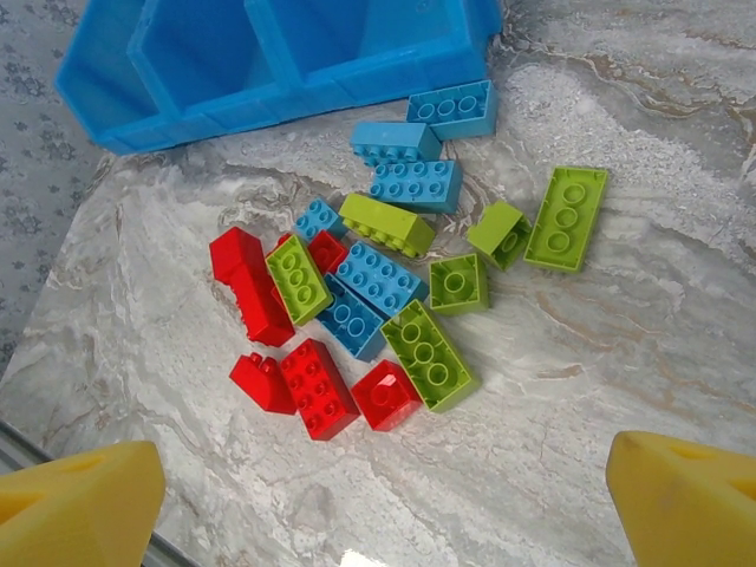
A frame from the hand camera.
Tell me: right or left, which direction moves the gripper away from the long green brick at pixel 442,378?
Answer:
Left
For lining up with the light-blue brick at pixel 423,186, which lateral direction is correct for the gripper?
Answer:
Right
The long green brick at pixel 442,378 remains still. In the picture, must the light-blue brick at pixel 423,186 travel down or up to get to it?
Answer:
Down
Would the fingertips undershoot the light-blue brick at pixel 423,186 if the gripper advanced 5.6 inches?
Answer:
Yes
